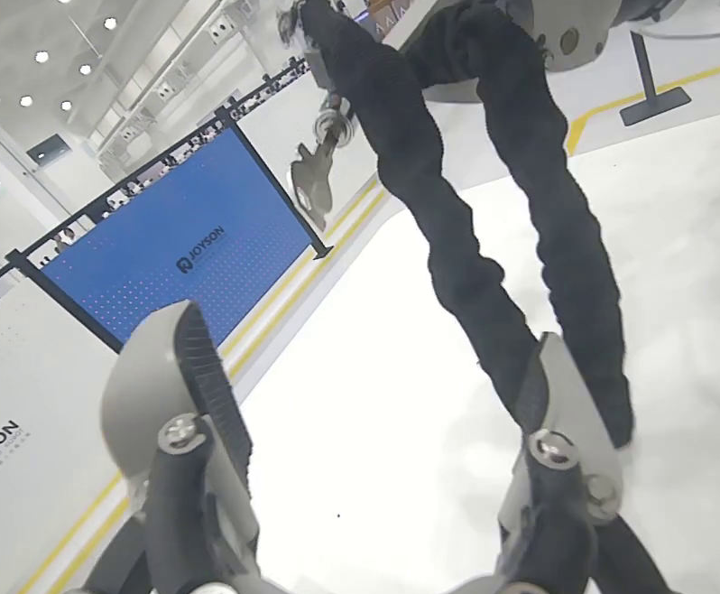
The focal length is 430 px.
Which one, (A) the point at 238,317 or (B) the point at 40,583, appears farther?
(A) the point at 238,317

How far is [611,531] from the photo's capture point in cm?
7.6

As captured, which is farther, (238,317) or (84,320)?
(238,317)

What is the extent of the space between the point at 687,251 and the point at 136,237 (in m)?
2.545

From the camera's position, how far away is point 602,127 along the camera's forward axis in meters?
2.209

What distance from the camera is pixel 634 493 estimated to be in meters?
0.207

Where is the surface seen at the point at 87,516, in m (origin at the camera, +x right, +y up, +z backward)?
(-1.372, -1.099, -2.058)

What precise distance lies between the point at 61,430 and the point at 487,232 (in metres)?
2.342

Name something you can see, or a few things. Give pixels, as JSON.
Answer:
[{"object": "key", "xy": [311, 181]}, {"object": "black cable lock", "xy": [418, 167]}]

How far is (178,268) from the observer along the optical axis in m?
2.531

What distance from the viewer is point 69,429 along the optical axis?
206.7 cm

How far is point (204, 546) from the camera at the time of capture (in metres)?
0.069

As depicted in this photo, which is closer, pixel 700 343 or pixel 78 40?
pixel 700 343

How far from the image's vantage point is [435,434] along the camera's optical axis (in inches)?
12.18

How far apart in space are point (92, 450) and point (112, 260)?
98.7 centimetres

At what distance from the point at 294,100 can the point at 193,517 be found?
3307mm

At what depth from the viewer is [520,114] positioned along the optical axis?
0.163 metres

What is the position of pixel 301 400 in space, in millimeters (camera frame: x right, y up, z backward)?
(-60, -107, -441)
